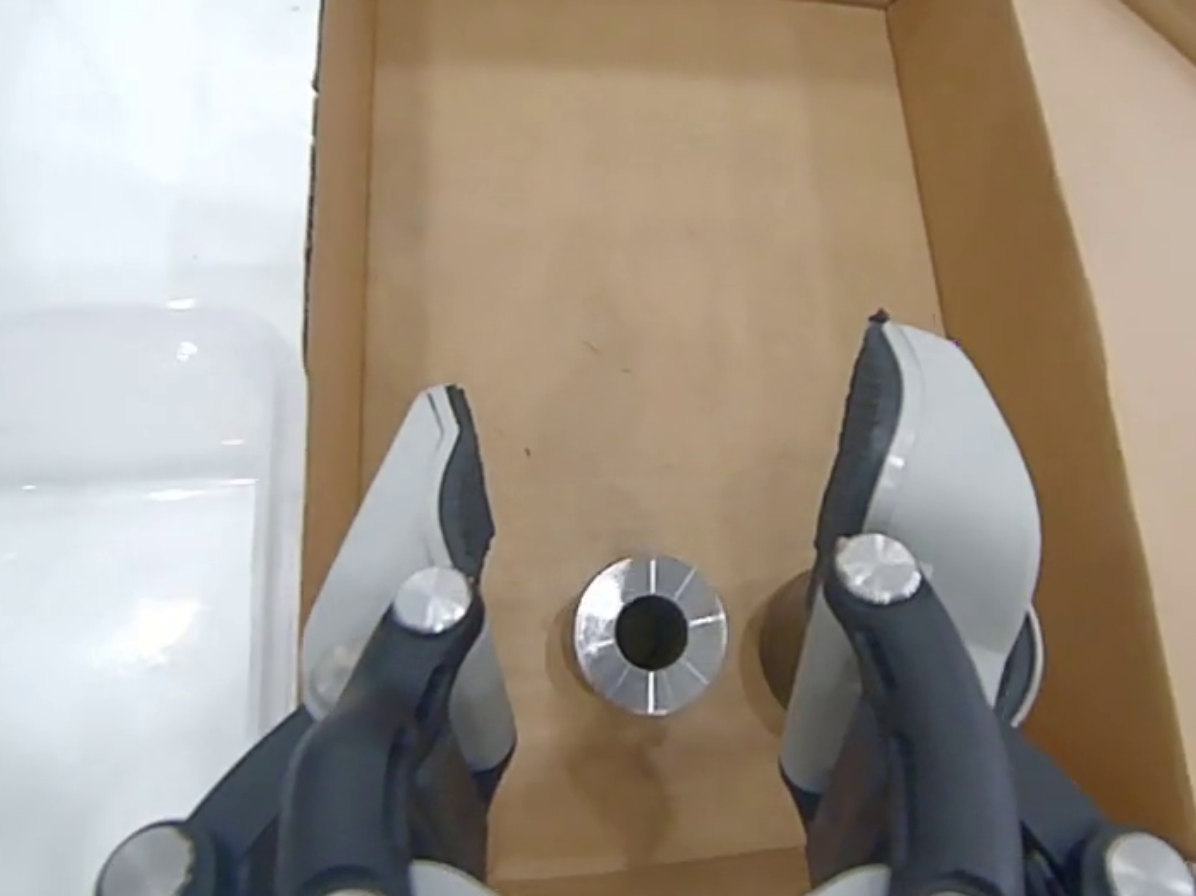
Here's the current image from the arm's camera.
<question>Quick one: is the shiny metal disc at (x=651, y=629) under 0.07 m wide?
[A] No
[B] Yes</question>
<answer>[B] Yes</answer>
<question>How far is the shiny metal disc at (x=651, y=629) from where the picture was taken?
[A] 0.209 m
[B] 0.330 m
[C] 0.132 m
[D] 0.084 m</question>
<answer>[A] 0.209 m</answer>
